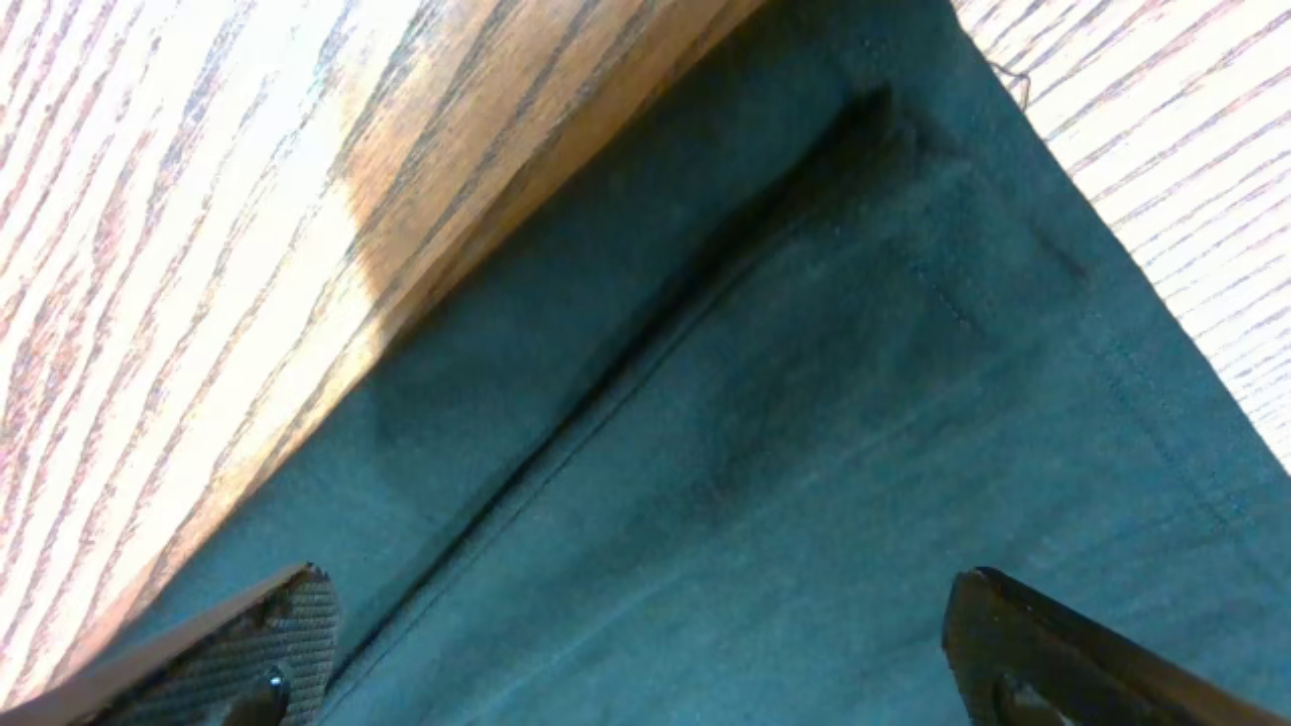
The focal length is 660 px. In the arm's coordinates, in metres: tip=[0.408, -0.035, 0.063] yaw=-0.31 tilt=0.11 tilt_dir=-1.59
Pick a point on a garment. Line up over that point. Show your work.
Garment: at (813, 376)
Going straight down, the gripper lands at: (632, 361)
Gap right in the picture ≈ 0.043 m
Gap up in the picture ≈ -0.003 m
Picture right, in the arm's axes = (cos(yaw), sin(yaw)) = (cos(-0.31), sin(-0.31)) = (0.952, -0.305)
Picture up, in the arm's axes = (-sin(yaw), cos(yaw)) = (0.305, 0.952)
Move = gap right · picture right + gap up · picture up = 0.043 · (0.952, -0.305) + (-0.003) · (0.305, 0.952) = (0.040, -0.016) m
Goal = tip + move = (0.408, -0.035) + (0.040, -0.016) = (0.448, -0.051) m
Distance to move = √(0.040² + (-0.016)²) = 0.043 m
Lined up already (within 0.02 m)? 0.043 ≥ 0.02, so no
